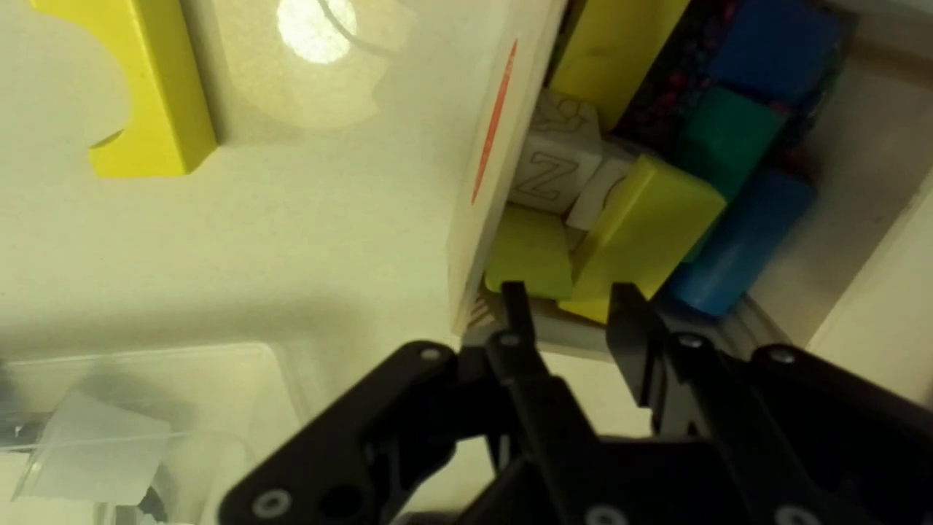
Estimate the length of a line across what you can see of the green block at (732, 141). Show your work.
Real size ≈ 2.7 cm
Opposite edges: (692, 113), (759, 160)
Size in pixels = √((759 − 692)² + (160 − 113)²) = 82 px
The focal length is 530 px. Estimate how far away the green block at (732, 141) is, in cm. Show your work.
Distance from the camera = focal length × real size / size in pixels = 530 × 2.7 / 82 = 17.5 cm
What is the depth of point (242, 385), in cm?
26.3
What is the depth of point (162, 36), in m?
0.165
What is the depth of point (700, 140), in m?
0.181
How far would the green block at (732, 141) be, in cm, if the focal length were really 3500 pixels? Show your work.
Distance from the camera = focal length × real size / size in pixels = 3500 × 2.7 / 82 = 115.2 cm
